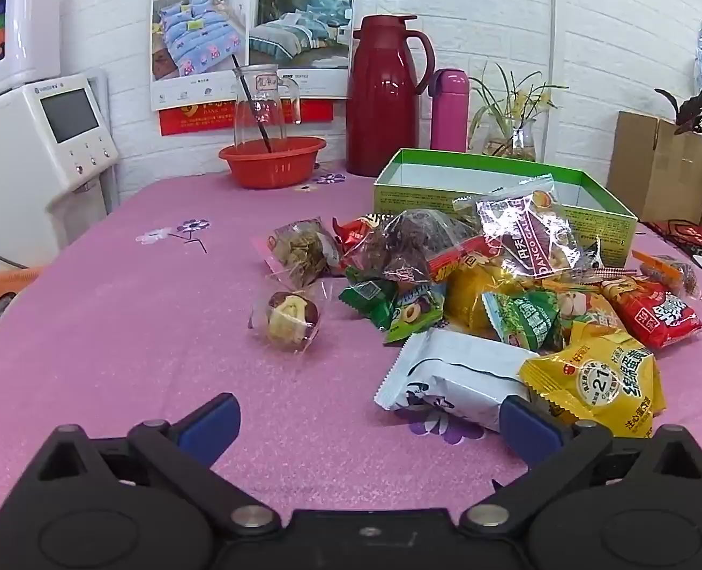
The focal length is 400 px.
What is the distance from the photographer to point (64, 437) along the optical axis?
0.235 feet

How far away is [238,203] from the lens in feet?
1.874

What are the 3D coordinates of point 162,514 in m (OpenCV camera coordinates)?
(-0.032, 0.038, 0.053)

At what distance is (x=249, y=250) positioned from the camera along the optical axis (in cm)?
41.8

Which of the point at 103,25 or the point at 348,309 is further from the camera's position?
the point at 103,25

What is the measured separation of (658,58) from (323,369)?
3.605 feet

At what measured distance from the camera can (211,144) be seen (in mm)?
742

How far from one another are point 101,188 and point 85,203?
89 mm

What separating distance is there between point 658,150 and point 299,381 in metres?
0.884

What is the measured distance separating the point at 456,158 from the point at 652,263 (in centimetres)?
31.5

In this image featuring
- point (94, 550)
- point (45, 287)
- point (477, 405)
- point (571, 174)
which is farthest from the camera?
point (571, 174)

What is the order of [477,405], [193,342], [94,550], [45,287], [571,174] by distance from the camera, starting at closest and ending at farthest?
[94,550], [477,405], [193,342], [45,287], [571,174]

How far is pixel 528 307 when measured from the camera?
0.254 meters

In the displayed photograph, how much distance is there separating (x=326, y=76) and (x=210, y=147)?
27.1 centimetres

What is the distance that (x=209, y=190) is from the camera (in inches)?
25.50

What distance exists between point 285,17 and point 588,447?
2.580 feet

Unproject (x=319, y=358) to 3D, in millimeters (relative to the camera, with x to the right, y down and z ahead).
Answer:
(-21, 49, 267)

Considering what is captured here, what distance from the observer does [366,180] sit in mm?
662

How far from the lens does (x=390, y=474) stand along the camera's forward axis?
0.185m

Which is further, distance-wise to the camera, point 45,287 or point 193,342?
point 45,287

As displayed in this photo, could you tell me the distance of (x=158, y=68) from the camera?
636 millimetres

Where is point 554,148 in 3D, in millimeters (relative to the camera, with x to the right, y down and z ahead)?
(459, -320, 791)

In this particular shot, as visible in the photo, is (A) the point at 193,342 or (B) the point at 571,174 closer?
(A) the point at 193,342
